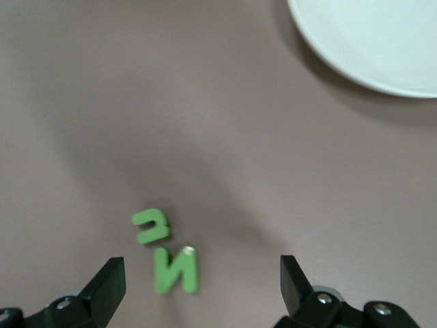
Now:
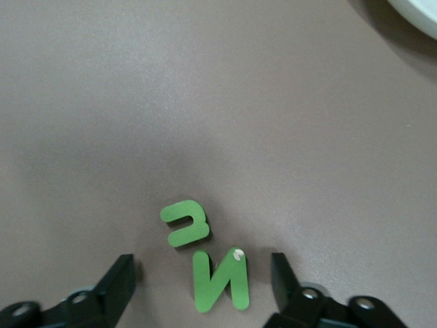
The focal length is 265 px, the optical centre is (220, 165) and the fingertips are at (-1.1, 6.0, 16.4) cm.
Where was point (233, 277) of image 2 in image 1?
[185, 268]
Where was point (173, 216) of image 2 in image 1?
[141, 221]
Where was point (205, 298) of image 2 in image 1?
[163, 284]
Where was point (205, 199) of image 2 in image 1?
[167, 207]
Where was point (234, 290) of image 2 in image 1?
[185, 277]
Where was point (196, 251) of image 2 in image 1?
[158, 247]
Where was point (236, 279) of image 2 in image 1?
[187, 269]
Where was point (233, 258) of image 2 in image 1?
[185, 253]
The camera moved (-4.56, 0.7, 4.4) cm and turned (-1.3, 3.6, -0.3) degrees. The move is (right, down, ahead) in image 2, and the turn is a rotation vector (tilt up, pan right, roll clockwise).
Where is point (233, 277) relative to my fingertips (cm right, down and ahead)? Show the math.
In image 1: (185, 268)
Lens distortion: small
With the camera's turn undone = (185, 268) rotated by (1.3, -3.6, 0.3) degrees = (168, 262)
Shift in x = 168 − 233 = -65 px
Pixels from centre = 168 − 220 = -52 px
Depth = (focal length × move right − pixels from centre × move ahead) ÷ shift = (265 × (-4.56) − (-52) × 4.4) ÷ (-65) = (-1208.4 − (-228.8)) ÷ (-65) = -979.6 ÷ (-65) = 15.1 cm
Right of the camera = (x − centre x) × depth ÷ focal length = (233 − 220) × 15.1 ÷ 265 = 0.7 cm
Down from the camera = (y − centre y) × depth ÷ focal length = (277 − 165) × 15.1 ÷ 265 = 6.4 cm
Offset = (right, down, depth) − fingertips = (0.7, 6.4, 15.1) − (-1.1, 6.0, 16.4) = (1.8, 0.4, -1.3) cm
Between the fingers? yes
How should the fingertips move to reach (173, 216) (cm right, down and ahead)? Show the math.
In image 1: (141, 221)
Lens distortion: small
With the camera's turn undone = (141, 221) rotated by (1.3, -3.6, 0.3) degrees = (123, 215)
Shift in x = 123 − 173 = -50 px
Pixels from centre = 123 − 220 = -97 px
Depth = (focal length × move right − pixels from centre × move ahead) ÷ shift = (265 × (-4.56) − (-97) × 4.4) ÷ (-50) = (-1208.4 − (-426.8)) ÷ (-50) = -781.6 ÷ (-50) = 15.6 cm
Right of the camera = (x − centre x) × depth ÷ focal length = (173 − 220) × 15.6 ÷ 265 = -2.8 cm
Down from the camera = (y − centre y) × depth ÷ focal length = (216 − 165) × 15.6 ÷ 265 = 3.0 cm
Offset = (right, down, depth) − fingertips = (-2.8, 3.0, 15.6) − (-1.1, 6.0, 16.4) = (-1.7, -3.0, -0.8) cm
Between the fingers? no
